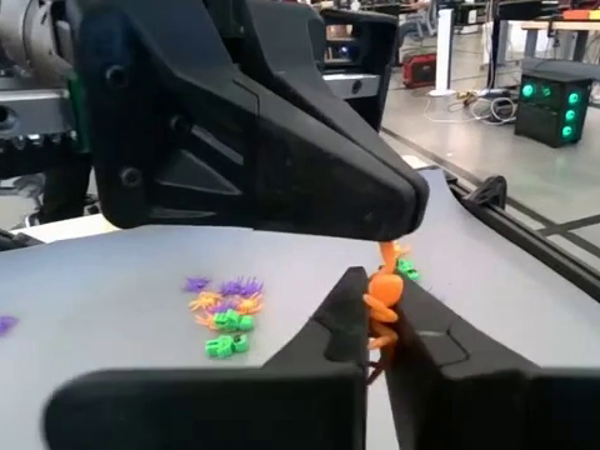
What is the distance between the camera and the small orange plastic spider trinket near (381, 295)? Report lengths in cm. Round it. 8 cm
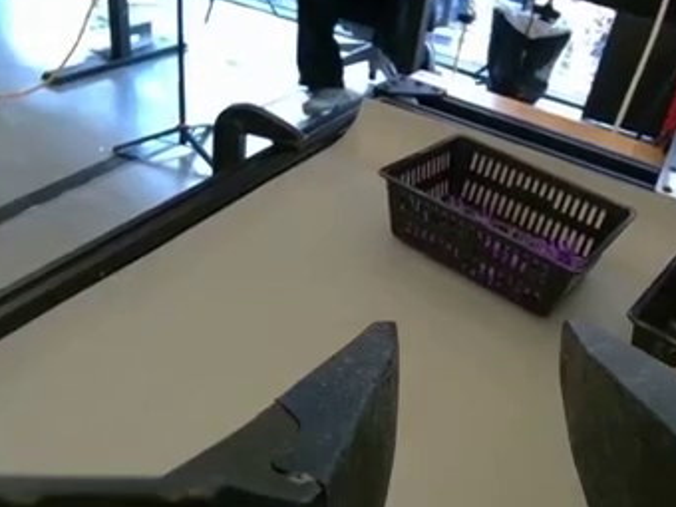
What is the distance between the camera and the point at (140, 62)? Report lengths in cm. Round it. 301 cm
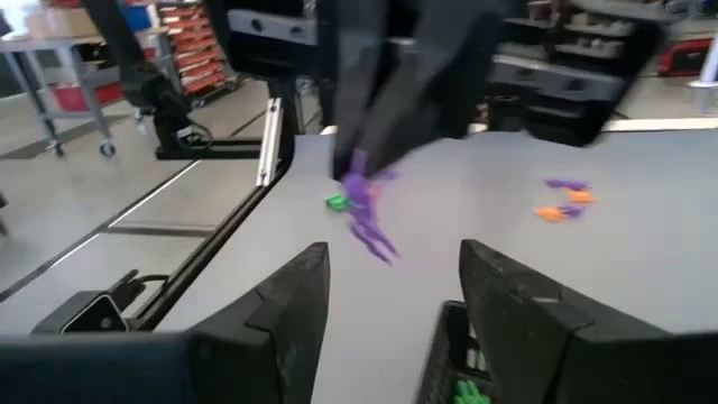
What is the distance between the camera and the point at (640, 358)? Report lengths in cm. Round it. 5 cm
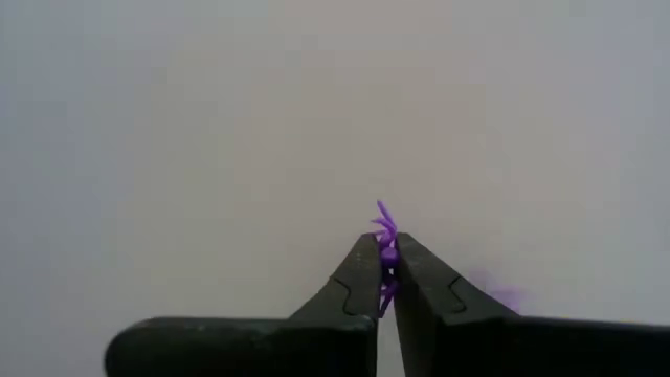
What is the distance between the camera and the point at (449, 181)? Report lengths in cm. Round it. 14 cm
